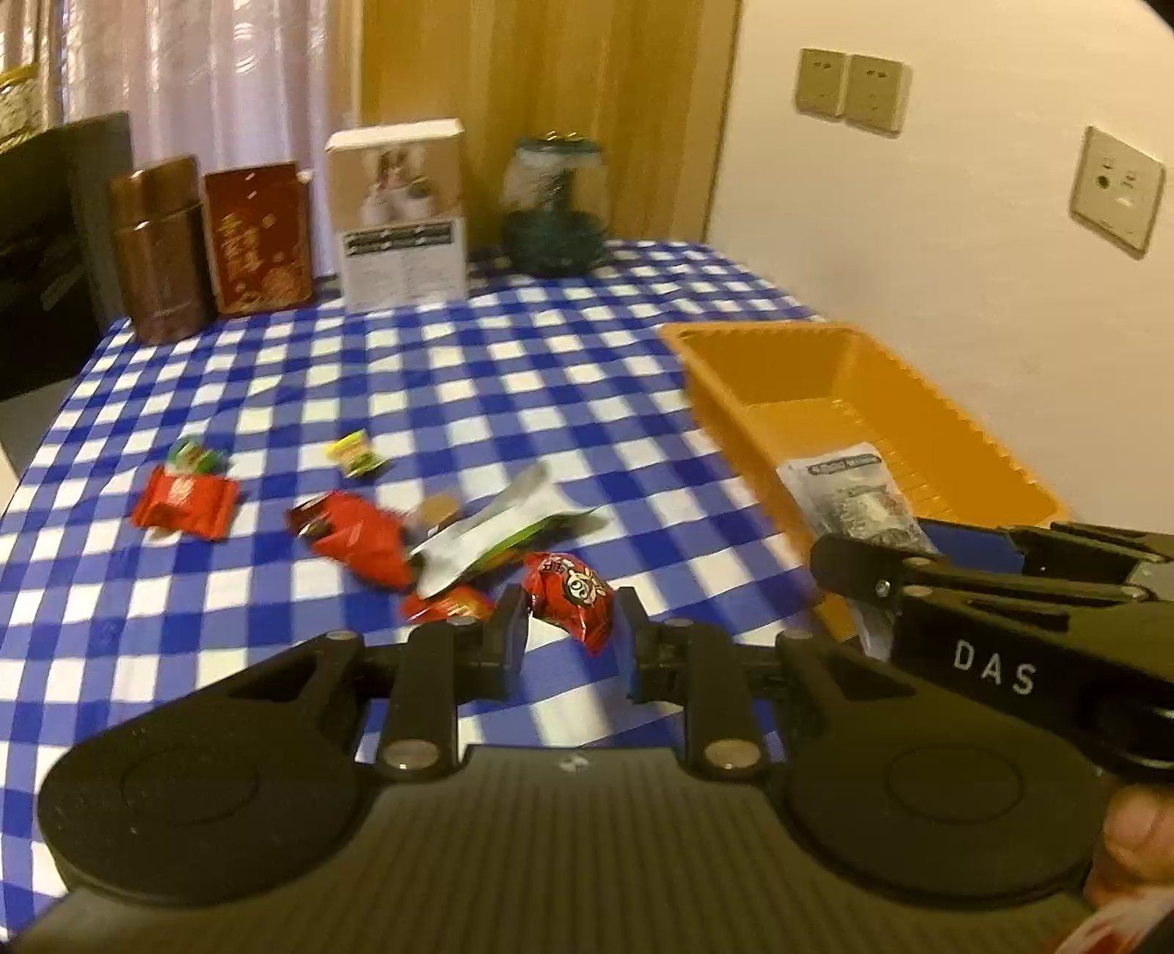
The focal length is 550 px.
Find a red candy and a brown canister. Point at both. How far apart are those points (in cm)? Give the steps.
Red candy: pixel (564, 588), depth ≈ 14.4 cm
Brown canister: pixel (156, 216), depth ≈ 39.0 cm
Gap across the image ≈ 50.2 cm
Depth gap = 39.0 − 14.4 = 24.6 cm
Straight-line distance = √(gap across the image² + depth gap²) = √(50.2² + 24.6²) = 55.9 cm
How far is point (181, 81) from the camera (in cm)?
85.6
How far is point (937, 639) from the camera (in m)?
0.09
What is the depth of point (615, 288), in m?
0.62
